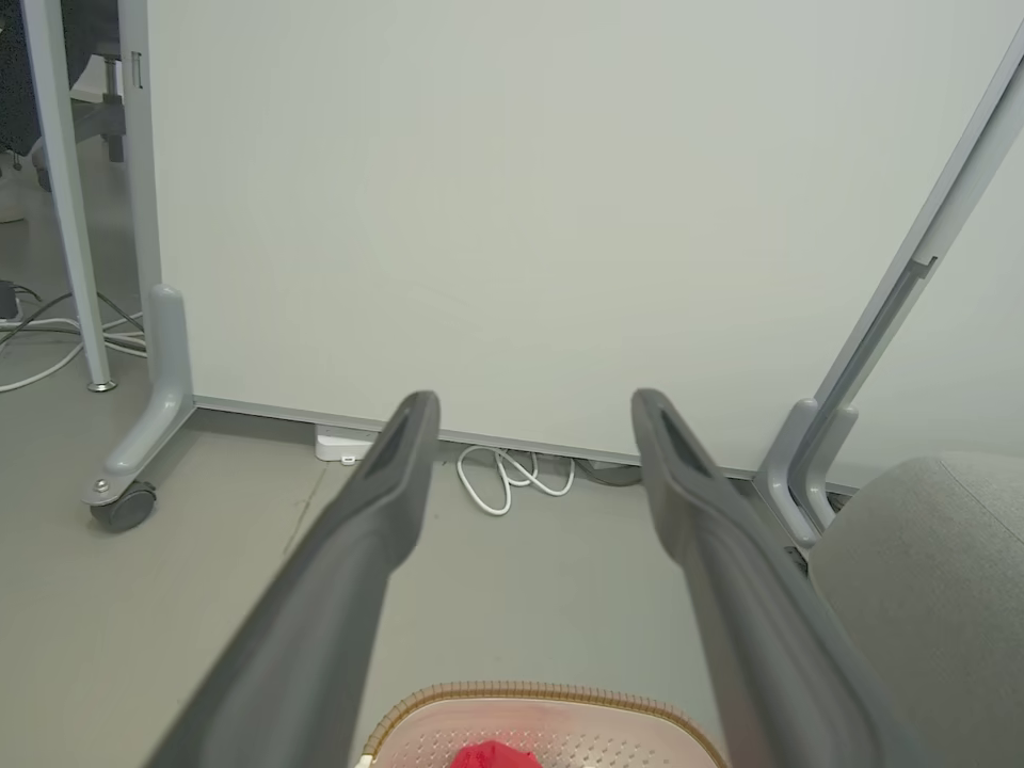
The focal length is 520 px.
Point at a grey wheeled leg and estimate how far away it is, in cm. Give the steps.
Location: (118, 497)
Edges: (112, 529), (184, 315)
Size in the image = sqrt((184 - 112)^2 + (529 - 315)^2) = 226 px
Real size: about 27.7 cm
Distance from the camera = focal length * real size / size in the image = 520 * 27.7 / 226 = 63.7 cm
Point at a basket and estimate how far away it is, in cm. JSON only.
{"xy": [582, 726], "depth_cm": 44.1}
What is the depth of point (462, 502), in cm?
79.4
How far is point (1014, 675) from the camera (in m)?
0.409
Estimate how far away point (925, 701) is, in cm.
47.5
